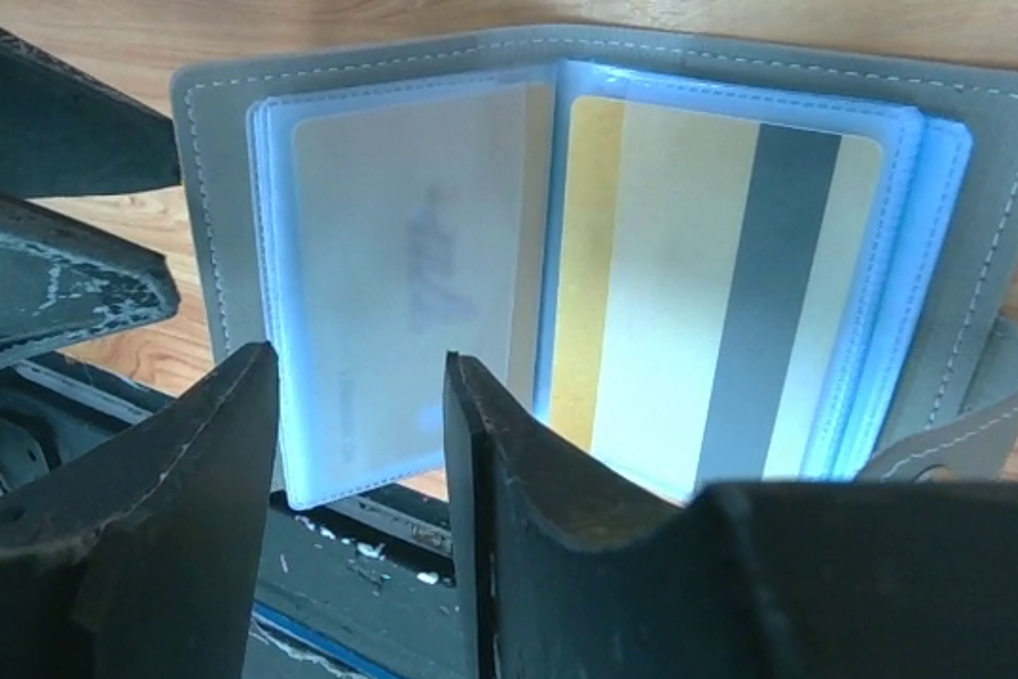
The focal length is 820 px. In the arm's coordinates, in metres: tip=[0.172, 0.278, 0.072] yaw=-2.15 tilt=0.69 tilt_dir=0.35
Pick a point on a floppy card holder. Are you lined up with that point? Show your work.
Floppy card holder: pixel (975, 357)
Where the gripper would land if lowered straight down: (434, 302)
Error right in the picture ~ 0.093 m
Error up in the picture ~ 0.006 m, after correcting for the viewing angle (in raw pixels, the point is below the landing spot)
Picture right, in the arm's axes = (cos(yaw), sin(yaw)) = (cos(-2.15), sin(-2.15)) = (-0.547, -0.837)
Picture up, in the arm's axes = (-sin(yaw), cos(yaw)) = (0.837, -0.547)
Move = error right * picture right + error up * picture up = 0.093 * (-0.547, -0.837) + 0.006 * (0.837, -0.547) = (-0.046, -0.081) m
Target = tip + move = (0.172, 0.278) + (-0.046, -0.081) = (0.126, 0.197) m
Length of the move = sqrt((-0.046)**2 + (-0.081)**2) = 0.093 m
Lined up (within 0.02 m)? 0.093 >= 0.02, so no
